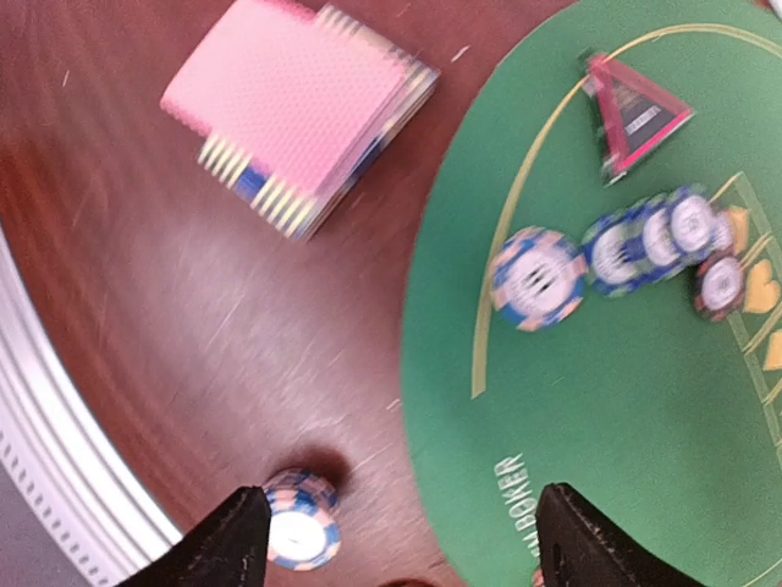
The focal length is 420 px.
I'm aiming for the red triangle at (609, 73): left or right from here? Tell me briefly. Answer: It's right for the red triangle.
How far in front of the end effector tip, along its axis, is the red triangle? Tell me briefly. Answer: I'd say 131 mm.
